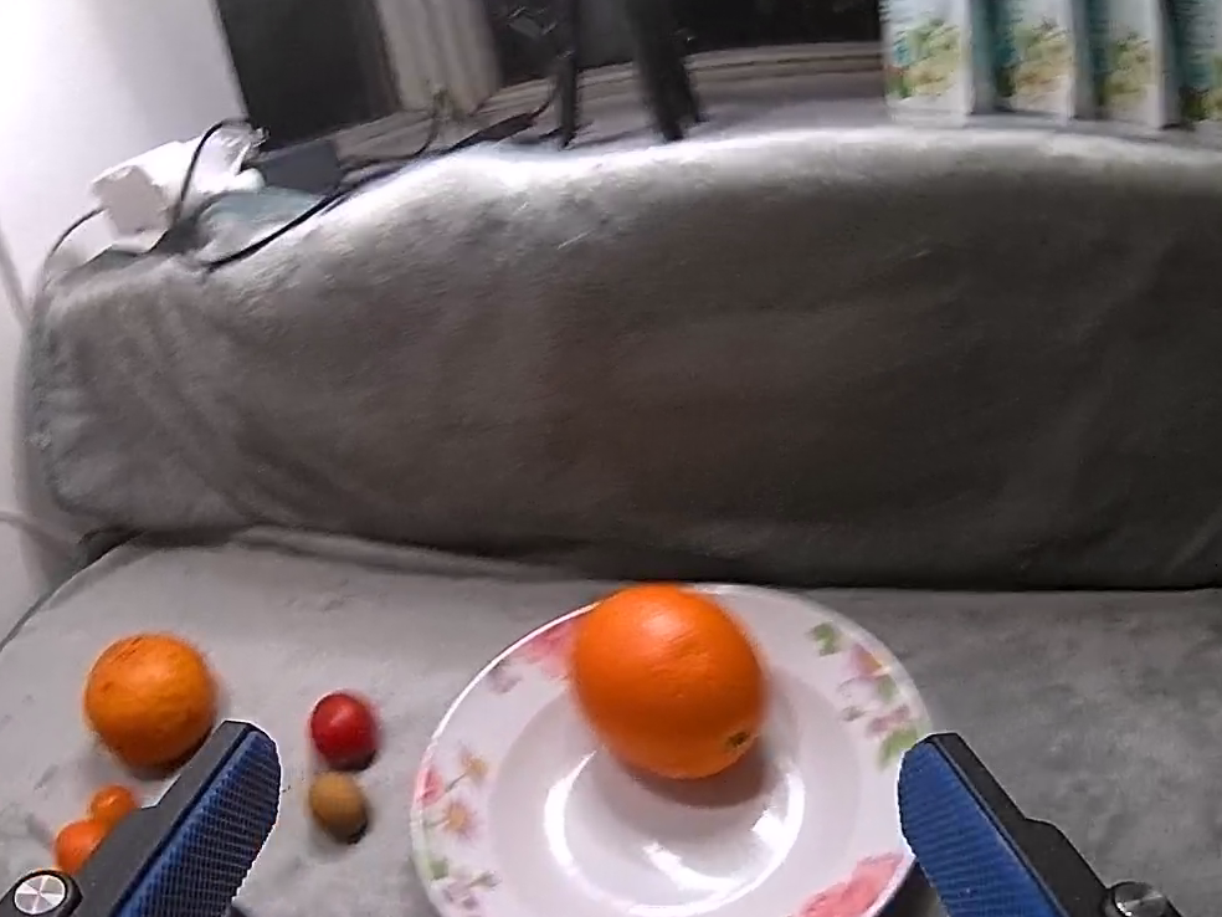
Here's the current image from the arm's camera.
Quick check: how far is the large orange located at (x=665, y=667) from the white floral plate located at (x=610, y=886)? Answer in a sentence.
The real-world distance between the large orange located at (x=665, y=667) and the white floral plate located at (x=610, y=886) is approximately 7.9 cm.
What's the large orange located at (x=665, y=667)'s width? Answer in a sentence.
The physical width of the large orange located at (x=665, y=667) comes out to 6.2 cm.
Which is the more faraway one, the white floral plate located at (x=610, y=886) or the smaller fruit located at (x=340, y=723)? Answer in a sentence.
Of the white floral plate located at (x=610, y=886) and the smaller fruit located at (x=340, y=723), the one sitting further away is the smaller fruit.
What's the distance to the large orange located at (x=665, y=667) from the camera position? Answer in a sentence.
The depth of the large orange located at (x=665, y=667) is 24.8 cm.
